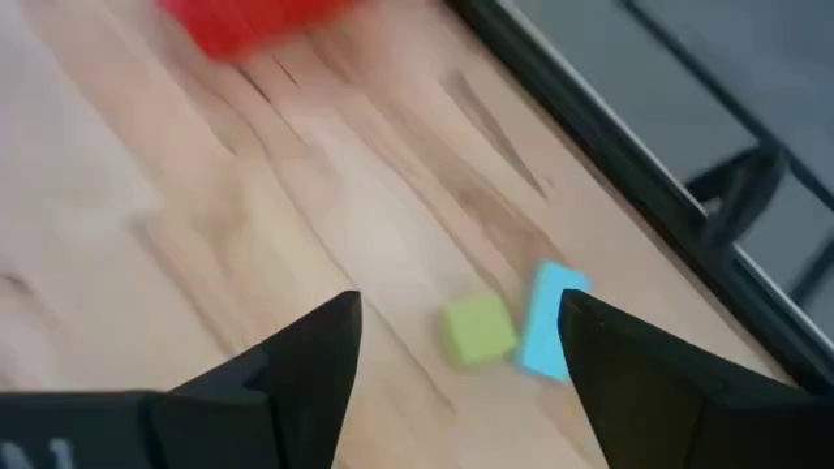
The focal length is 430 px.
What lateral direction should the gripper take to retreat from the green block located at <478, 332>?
Left
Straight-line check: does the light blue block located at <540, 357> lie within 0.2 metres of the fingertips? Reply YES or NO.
YES
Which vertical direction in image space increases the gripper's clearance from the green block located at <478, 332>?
Up
